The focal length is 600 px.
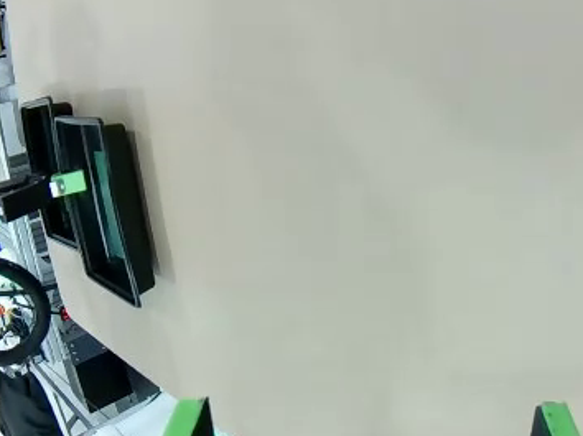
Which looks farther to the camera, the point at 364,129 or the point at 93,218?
the point at 93,218

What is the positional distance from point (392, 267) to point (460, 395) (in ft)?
0.284

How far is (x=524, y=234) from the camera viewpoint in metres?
0.265

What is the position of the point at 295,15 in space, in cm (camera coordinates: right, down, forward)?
(0.0, -12.2, 34.3)

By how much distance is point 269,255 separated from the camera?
43.2cm

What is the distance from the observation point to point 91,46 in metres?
0.579

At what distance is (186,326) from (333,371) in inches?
8.52

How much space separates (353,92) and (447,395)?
0.187 m

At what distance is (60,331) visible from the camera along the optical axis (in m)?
1.920

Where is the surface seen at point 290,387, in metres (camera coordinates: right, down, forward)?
(-0.002, 0.137, 0.466)

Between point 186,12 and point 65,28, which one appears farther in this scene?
point 65,28

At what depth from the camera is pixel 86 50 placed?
1.943 ft

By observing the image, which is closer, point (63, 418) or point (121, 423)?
point (121, 423)

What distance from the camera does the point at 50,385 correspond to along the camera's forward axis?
193.5cm

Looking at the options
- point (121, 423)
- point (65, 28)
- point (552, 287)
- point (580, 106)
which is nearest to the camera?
point (580, 106)

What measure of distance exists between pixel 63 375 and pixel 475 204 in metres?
2.263

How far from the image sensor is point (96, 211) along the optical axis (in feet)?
2.129

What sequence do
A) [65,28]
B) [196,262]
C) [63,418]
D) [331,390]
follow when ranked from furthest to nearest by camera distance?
[63,418], [65,28], [196,262], [331,390]

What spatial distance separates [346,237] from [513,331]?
12.1cm

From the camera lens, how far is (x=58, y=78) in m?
0.676

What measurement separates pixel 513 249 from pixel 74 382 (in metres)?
2.260

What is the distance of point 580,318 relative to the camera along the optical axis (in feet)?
0.827

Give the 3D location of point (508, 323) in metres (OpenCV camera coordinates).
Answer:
(0.111, 0.054, 0.286)
